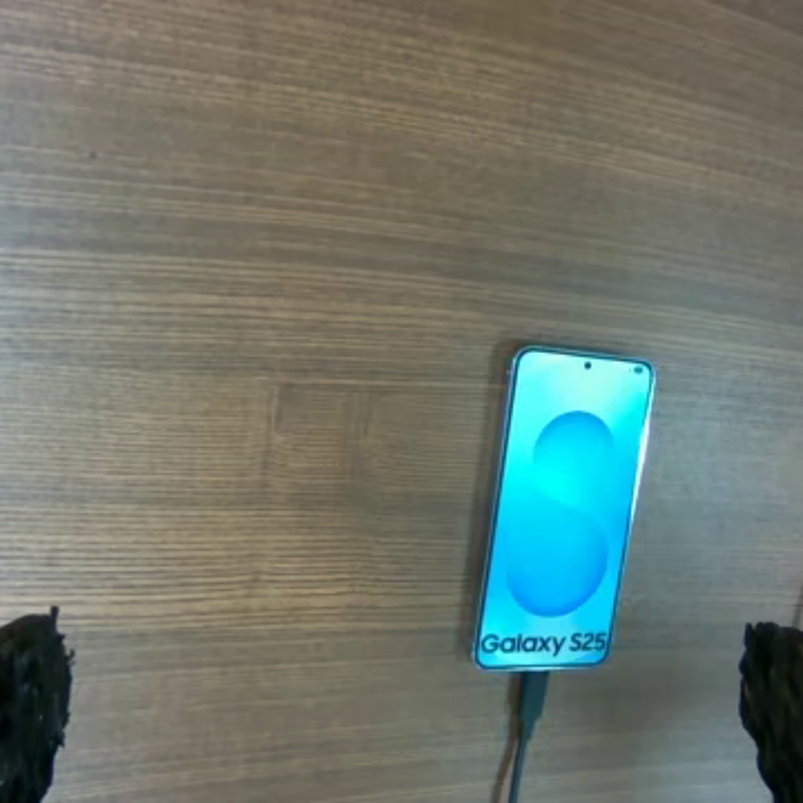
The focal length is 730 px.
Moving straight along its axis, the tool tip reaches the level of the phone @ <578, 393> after 21.7 cm.
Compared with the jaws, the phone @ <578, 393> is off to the right.
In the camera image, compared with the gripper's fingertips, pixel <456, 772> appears lower.
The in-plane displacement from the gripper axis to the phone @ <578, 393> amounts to 7.1 cm to the right and 6.4 cm down.
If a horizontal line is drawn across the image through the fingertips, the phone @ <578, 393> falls above it.
